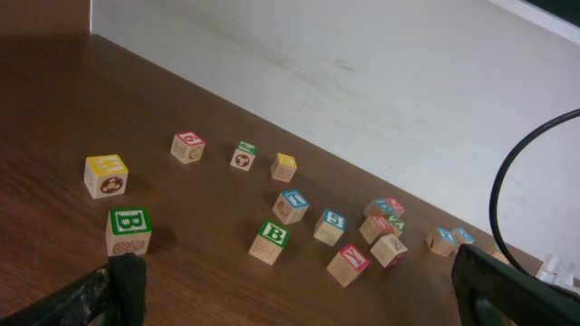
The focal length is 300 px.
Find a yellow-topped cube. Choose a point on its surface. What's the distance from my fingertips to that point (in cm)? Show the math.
Where the fingertips would meet: at (287, 267), depth: about 9.5 cm
Yellow-topped cube: at (285, 166), depth: about 45.0 cm
Forward = object depth - fingertip depth = 45.0 - 9.5 = 35.5 cm
Right of the fingertips: about -0.7 cm
Down from the fingertips: about -3.0 cm
Straight-line distance = sqrt(forward^2 + right^2 + down^2) = sqrt(35.5^2 + (-0.7)^2 + (-3.0)^2) = 35.6 cm
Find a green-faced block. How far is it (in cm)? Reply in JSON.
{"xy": [130, 218], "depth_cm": 25.6}
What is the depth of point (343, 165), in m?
0.62
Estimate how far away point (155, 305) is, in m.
0.24
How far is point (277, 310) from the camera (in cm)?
27.9
